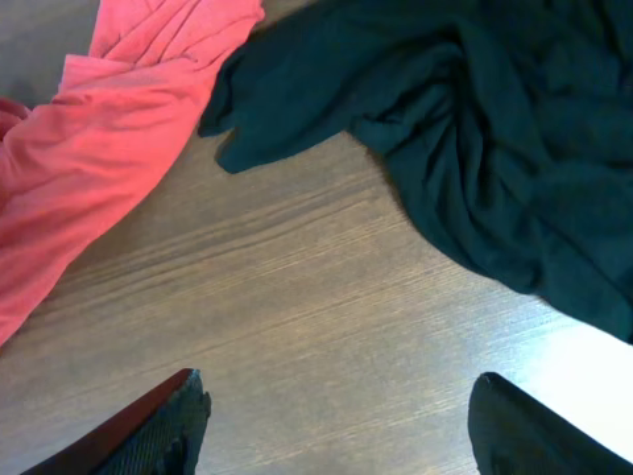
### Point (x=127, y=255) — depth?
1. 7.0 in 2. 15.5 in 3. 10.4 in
2

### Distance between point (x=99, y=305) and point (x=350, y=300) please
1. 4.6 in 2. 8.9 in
2

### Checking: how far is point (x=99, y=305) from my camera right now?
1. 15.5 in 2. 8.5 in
1

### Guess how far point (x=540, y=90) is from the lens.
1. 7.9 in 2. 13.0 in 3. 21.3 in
2

